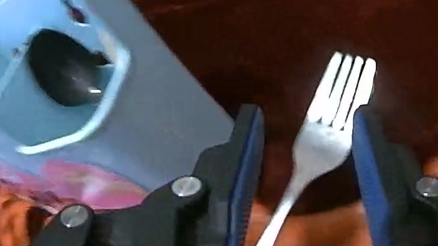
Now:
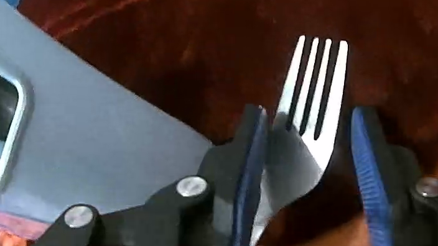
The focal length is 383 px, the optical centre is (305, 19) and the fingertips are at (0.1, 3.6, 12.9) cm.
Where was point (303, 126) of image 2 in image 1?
[332, 120]
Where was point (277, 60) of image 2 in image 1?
[313, 71]
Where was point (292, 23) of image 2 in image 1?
[327, 43]
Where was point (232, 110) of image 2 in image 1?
[274, 107]
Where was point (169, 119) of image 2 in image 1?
[219, 107]
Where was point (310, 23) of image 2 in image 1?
[342, 44]
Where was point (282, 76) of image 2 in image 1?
[316, 83]
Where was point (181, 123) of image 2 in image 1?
[224, 113]
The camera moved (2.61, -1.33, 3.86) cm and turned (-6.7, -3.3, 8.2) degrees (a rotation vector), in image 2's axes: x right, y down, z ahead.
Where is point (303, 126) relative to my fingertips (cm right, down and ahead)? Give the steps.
Match in image 1: (332, 120)
Lens distortion: small
Without the rotation = (332, 120) rotated by (6.7, 3.3, -8.2) degrees = (364, 68)
Disparity in x = 364 - 303 = 61 px
Pixels from centre = 364 - 305 = 59 px
Depth = (focal length × move right - pixels from centre × move ahead) / disparity = (383 × 2.61 - 59 × 3.86) / 61 = (999.63 - 227.74) / 61 = 771.89 / 61 = 12.7 cm
Right of the camera ≈ -0.1 cm
Down from the camera ≈ 3.7 cm
From the fingertips = (right, down, depth) - fingertips = (-0.1, 3.7, 12.7) - (0.1, 3.6, 12.9) = (-0.2, 0.1, -0.2) cm
Between the fingers? yes
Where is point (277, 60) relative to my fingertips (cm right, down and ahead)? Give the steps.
Match in image 1: (313, 71)
Lens distortion: small
Without the rotation = (313, 71) rotated by (6.7, 3.3, -8.2) degrees = (339, 23)
Disparity in x = 339 - 277 = 62 px
Pixels from centre = 339 - 305 = 34 px
Depth = (focal length × move right - pixels from centre × move ahead) / disparity = (383 × 2.61 - 34 × 3.86) / 62 = (999.63 - 131.24) / 62 = 868.39 / 62 = 14.0 cm
Right of the camera = (x - centre x) × depth / focal length = (277 - 305) × 14.0 / 383 = -1.0 cm
Down from the camera = (y - centre y) × depth / focal length = (60 - 19) × 14.0 / 383 = 1.5 cm
From the fingertips = (right, down, depth) - fingertips = (-1.0, 1.5, 14.0) - (0.1, 3.6, 12.9) = (-1.1, -2.1, 1.1) cm
Between the fingers? no
